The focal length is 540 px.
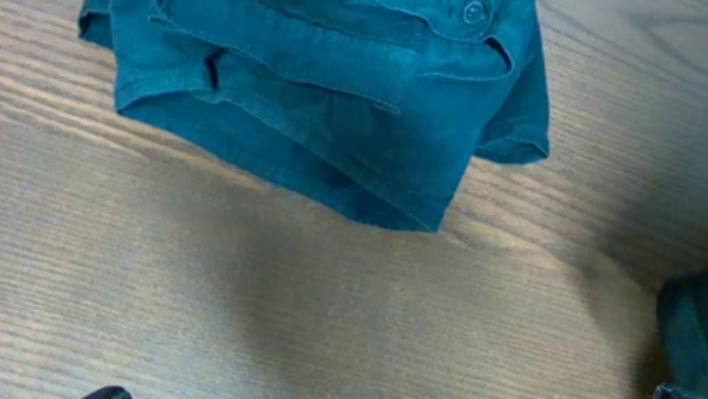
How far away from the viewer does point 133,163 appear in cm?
34.4

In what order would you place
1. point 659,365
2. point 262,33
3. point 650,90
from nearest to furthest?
point 262,33 → point 659,365 → point 650,90

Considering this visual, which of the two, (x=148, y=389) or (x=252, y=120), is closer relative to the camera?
(x=148, y=389)

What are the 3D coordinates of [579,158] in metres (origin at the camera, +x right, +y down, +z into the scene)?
(0.172, -0.032, 0.398)

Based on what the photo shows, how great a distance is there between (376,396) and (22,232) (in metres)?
0.224

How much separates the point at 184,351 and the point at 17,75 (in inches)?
8.07

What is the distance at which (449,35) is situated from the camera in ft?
1.172

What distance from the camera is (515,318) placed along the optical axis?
34.2cm

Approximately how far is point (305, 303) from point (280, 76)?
0.452ft

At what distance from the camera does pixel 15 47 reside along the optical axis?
0.361 metres

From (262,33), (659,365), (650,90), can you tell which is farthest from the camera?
(650,90)

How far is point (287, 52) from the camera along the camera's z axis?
12.82 inches

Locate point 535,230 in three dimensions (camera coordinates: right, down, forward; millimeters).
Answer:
(127, 22, 369)

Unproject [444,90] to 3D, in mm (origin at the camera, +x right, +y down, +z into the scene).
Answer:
(60, -71, 352)

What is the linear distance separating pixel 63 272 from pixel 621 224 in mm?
368

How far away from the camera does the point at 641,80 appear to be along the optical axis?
43.8cm

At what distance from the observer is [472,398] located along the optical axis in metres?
0.319

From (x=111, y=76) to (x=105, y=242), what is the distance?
0.113 meters

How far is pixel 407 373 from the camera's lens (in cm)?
31.9

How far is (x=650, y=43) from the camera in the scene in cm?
45.6

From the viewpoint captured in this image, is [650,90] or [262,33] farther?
[650,90]

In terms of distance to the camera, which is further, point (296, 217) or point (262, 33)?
point (296, 217)

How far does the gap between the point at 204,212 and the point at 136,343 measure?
0.085 meters
